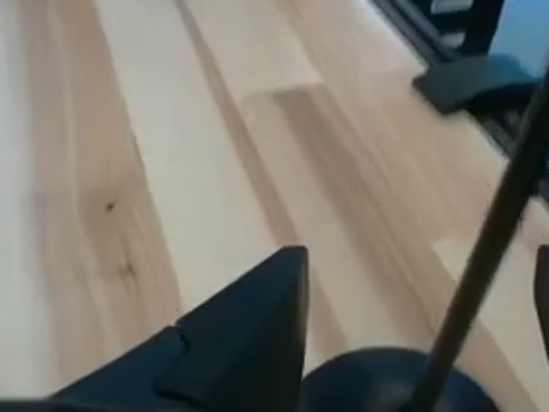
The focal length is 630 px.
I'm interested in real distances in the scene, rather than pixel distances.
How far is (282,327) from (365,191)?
0.163 meters

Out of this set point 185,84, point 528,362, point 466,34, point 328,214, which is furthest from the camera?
point 466,34

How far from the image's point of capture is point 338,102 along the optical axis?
28.3 centimetres

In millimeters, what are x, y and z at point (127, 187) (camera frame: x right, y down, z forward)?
(-54, -7, 245)

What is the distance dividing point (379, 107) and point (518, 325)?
0.395ft

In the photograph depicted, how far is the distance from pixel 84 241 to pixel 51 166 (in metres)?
0.043

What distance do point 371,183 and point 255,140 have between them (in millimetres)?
52

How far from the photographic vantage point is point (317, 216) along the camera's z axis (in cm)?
23.5

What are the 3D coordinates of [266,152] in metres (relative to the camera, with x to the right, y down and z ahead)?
(-0.002, -0.022, 0.259)

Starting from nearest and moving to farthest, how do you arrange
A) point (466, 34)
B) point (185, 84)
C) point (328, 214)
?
point (328, 214), point (185, 84), point (466, 34)

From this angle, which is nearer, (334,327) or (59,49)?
(334,327)

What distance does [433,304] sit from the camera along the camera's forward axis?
0.208 m

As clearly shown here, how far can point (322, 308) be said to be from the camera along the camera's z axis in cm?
20.7

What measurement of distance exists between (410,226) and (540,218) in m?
0.054

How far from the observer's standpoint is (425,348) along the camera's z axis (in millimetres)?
196

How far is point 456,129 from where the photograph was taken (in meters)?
0.271

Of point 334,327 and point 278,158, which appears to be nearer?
point 334,327

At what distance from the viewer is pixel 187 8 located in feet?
1.102

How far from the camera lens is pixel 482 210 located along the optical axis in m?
0.237

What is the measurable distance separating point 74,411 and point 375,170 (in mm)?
220

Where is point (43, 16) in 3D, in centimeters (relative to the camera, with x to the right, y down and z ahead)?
(-11.3, -9.4, 32.5)

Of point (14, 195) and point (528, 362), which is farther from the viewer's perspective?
point (14, 195)

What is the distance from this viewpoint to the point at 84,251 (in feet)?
0.737
